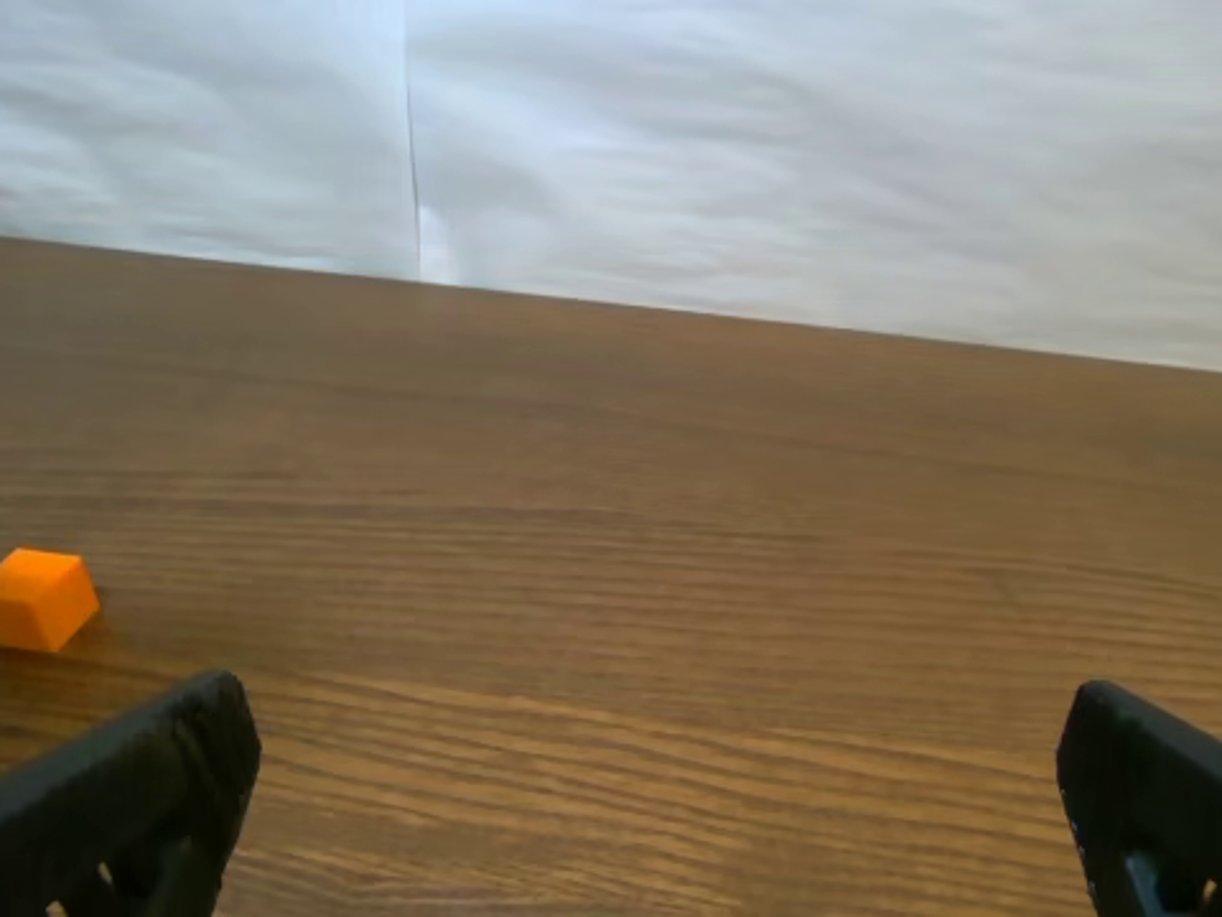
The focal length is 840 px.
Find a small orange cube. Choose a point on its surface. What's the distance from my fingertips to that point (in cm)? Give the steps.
Where the fingertips would meet: pixel (658, 723), depth ≈ 9.9 cm
Small orange cube: pixel (34, 602), depth ≈ 30.2 cm
Ahead = object depth − fingertip depth = 30.2 − 9.9 = 20.3 cm
Right of the fingertips ≈ -22.7 cm
Down from the fingertips ≈ 1.9 cm
Straight-line distance = √(ahead² + right² + down²) = √(20.3² + (-22.7)² + 1.9²) = 30.5 cm
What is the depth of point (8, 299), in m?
0.563
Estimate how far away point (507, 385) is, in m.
0.517
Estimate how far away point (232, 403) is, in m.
0.475
